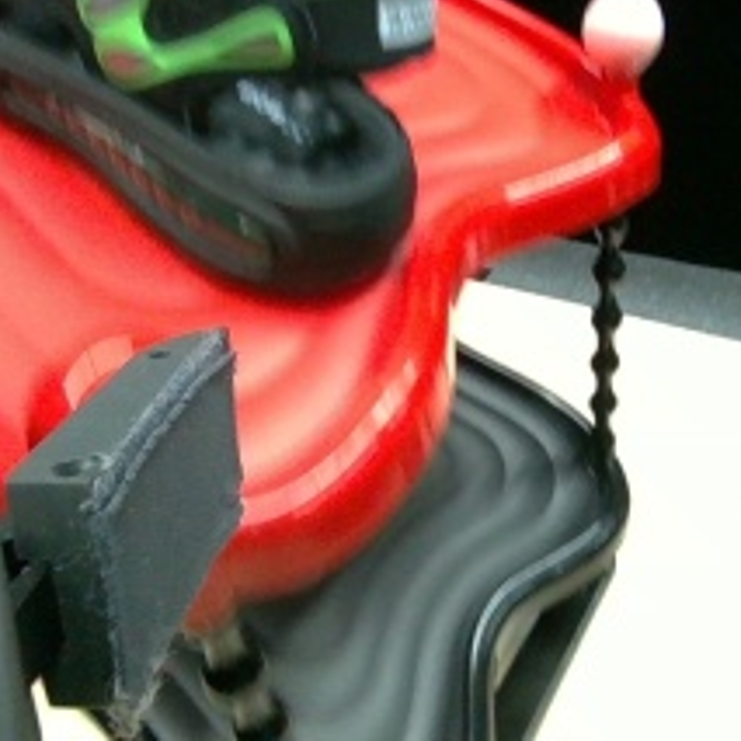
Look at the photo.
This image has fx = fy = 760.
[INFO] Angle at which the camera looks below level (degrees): 39
